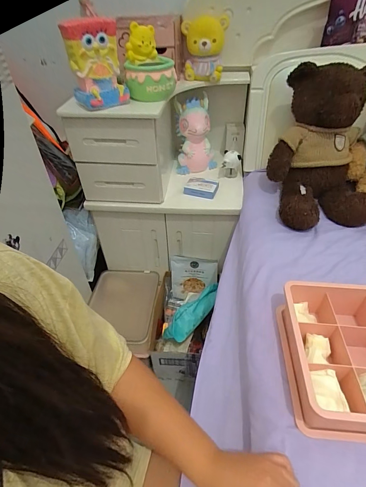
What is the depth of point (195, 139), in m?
0.956
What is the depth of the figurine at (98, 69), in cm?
69.4
